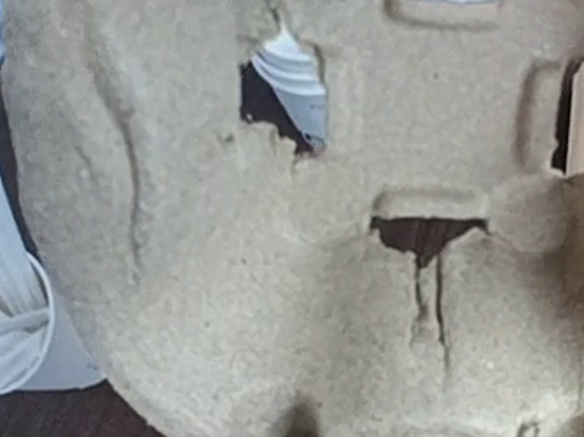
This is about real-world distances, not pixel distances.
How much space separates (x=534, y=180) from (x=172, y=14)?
0.07 m

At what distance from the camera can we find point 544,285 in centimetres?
9.3

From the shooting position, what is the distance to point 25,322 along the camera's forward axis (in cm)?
32.1

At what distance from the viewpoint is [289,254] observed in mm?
97

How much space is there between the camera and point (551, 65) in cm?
8.6

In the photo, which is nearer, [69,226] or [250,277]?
[69,226]

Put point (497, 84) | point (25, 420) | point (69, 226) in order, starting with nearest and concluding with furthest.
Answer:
point (69, 226)
point (497, 84)
point (25, 420)

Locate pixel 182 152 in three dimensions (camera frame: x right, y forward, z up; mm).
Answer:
(-14, 75, 8)

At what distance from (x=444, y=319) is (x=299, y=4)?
53 millimetres

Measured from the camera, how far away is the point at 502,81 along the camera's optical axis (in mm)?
89

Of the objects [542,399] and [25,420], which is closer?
[542,399]

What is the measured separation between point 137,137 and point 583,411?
0.251 feet

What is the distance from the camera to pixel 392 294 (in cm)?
9.4

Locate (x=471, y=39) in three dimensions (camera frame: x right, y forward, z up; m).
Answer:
(0.027, 0.086, 0.028)

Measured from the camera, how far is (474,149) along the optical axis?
0.315 feet

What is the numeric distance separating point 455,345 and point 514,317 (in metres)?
0.01

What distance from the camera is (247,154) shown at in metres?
0.09

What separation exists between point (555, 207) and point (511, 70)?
0.084 feet

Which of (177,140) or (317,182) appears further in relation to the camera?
(317,182)

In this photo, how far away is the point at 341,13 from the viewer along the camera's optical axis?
0.277ft

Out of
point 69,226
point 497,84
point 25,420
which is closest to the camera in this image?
point 69,226

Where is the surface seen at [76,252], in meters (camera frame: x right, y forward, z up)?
(-0.027, 0.071, -0.004)

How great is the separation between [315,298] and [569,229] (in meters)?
0.04
